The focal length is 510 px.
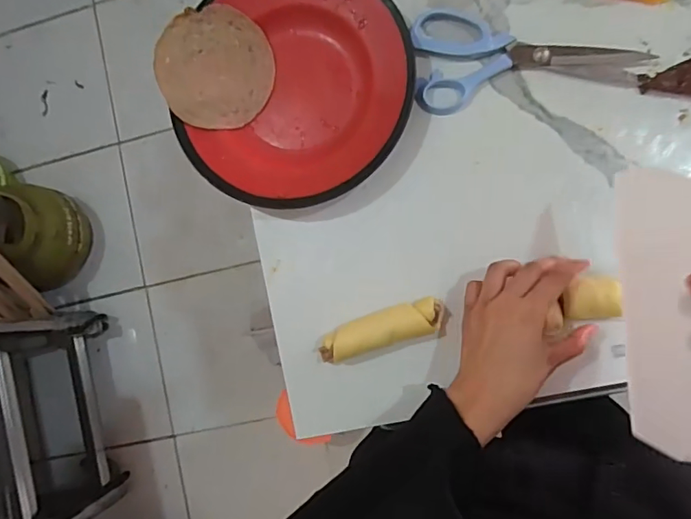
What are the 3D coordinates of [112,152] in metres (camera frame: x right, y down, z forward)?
(-0.655, -0.300, 1.468)

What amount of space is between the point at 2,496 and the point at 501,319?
1.120 metres

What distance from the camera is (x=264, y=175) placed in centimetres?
45.3

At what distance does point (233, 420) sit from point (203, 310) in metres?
0.324

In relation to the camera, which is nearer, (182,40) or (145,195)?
(182,40)

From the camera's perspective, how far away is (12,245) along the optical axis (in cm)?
122.8

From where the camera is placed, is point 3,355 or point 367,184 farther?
point 3,355

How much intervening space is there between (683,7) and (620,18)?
0.050 m

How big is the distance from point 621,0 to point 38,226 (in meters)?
1.295

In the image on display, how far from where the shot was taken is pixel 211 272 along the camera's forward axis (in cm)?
143.6

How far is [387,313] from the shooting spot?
421mm

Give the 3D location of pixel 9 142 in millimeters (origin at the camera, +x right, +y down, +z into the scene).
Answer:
(-975, -338, 1523)

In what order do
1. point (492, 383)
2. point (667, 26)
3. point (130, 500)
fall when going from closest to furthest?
point (492, 383), point (667, 26), point (130, 500)

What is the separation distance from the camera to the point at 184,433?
1407 millimetres

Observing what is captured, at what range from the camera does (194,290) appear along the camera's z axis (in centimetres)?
143.0

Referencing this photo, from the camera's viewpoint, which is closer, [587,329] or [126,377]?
[587,329]

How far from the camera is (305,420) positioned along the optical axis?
452 millimetres

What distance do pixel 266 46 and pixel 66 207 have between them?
106.7 cm

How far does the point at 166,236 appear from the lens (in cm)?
144.5

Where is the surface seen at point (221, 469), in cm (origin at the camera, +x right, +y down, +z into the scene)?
(-34.5, 58.5, 141.9)

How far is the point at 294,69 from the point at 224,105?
0.235 ft

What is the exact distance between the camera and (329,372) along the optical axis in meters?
0.453

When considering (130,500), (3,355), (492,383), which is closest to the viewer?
(492,383)
